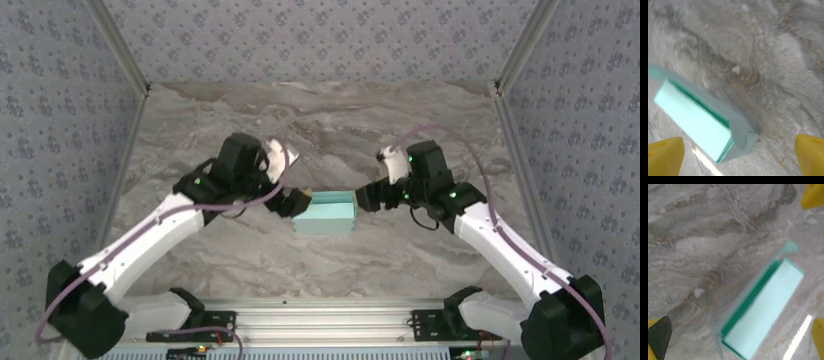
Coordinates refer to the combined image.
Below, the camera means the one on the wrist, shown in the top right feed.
Centering the tool tip on the box at (698, 123) calls for a sideways translation of 5 cm left.
Counting only the direction the gripper points, the box at (698, 123) is ahead of the jaw tips by 8 cm.
